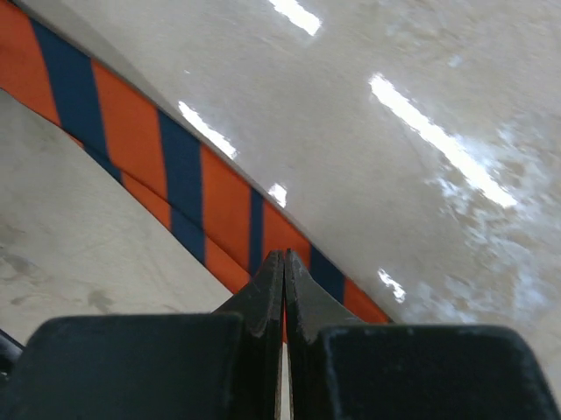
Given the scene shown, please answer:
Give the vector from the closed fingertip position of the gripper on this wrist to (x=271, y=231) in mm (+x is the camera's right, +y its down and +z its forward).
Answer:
(-7, -10, 28)

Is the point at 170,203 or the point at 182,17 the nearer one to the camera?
the point at 182,17

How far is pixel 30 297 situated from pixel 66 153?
102mm

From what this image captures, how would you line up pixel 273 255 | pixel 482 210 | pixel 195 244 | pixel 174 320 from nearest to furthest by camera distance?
pixel 174 320 → pixel 273 255 → pixel 482 210 → pixel 195 244

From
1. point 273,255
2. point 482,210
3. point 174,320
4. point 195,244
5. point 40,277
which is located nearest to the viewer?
point 174,320

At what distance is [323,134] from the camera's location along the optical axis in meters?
0.163

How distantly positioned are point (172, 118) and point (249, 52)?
5.0 cm

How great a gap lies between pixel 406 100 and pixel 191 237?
0.127 meters

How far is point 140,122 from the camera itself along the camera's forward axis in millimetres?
168

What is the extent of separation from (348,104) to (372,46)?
2.6cm

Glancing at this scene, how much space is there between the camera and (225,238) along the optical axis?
0.182 m

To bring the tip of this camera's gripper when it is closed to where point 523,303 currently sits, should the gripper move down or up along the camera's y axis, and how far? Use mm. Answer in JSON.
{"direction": "down", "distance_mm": 27}

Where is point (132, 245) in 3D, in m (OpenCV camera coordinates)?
(-0.088, 0.017, 0.195)

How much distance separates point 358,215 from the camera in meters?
0.172

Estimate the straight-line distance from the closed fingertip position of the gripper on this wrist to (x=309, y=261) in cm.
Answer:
3.4

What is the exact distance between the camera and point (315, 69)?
6.11 inches

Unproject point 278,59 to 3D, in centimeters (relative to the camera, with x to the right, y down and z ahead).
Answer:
(-0.4, -7.1, 15.6)

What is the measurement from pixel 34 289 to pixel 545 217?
28.9 cm

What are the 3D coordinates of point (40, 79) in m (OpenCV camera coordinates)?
(-0.121, -0.067, 0.166)

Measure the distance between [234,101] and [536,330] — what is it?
0.631ft

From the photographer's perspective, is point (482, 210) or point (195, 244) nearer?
point (482, 210)

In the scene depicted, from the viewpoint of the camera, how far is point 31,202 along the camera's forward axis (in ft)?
0.644

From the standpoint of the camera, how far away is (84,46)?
0.166 meters

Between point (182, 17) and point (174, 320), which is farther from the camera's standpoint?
point (182, 17)

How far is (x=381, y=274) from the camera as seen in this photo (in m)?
0.179

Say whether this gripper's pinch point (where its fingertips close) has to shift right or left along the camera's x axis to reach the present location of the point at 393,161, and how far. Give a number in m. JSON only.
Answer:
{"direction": "right", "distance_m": 0.051}

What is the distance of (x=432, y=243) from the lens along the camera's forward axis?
0.561 ft
